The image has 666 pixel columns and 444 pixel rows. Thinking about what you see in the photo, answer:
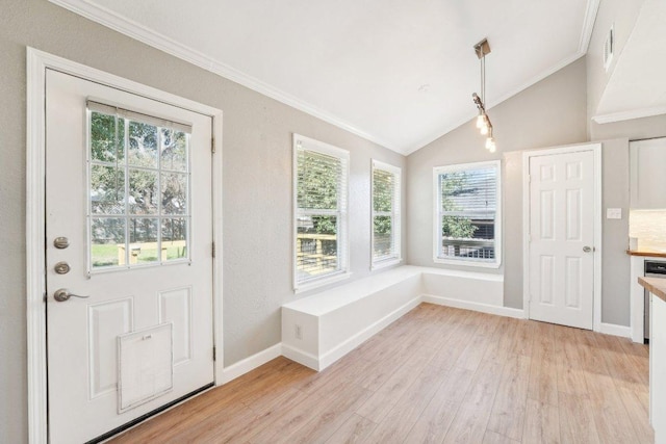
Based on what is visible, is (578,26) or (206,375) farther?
(578,26)

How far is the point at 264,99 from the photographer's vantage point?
2.62 meters

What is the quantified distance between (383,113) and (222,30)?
86.2 inches

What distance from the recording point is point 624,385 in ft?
7.34

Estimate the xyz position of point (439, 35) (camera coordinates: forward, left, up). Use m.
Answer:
(2.71, -1.01, 1.77)

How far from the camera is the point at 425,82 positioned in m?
3.32

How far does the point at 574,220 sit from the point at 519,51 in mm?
2088

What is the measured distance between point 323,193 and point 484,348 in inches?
93.3

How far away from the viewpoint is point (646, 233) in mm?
3314

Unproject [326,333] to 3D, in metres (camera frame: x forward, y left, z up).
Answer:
(2.60, 0.06, -1.01)

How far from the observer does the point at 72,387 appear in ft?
5.29

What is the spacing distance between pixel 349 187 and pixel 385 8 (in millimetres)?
1892

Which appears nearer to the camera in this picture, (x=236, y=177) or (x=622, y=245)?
(x=236, y=177)

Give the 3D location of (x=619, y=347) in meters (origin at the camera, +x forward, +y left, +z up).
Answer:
(2.88, -2.89, -1.27)

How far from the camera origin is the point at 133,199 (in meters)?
1.84

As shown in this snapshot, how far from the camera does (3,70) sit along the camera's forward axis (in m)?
1.41

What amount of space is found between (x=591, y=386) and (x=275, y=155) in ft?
10.7

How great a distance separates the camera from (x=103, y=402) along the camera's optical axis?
172cm

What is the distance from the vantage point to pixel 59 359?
157cm

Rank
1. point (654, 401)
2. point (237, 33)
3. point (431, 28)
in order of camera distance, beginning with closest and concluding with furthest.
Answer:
point (654, 401), point (237, 33), point (431, 28)

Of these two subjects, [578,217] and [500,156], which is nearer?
[578,217]

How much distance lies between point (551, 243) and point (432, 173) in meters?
1.96

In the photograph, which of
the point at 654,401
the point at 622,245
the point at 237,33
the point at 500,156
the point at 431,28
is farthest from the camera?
the point at 500,156
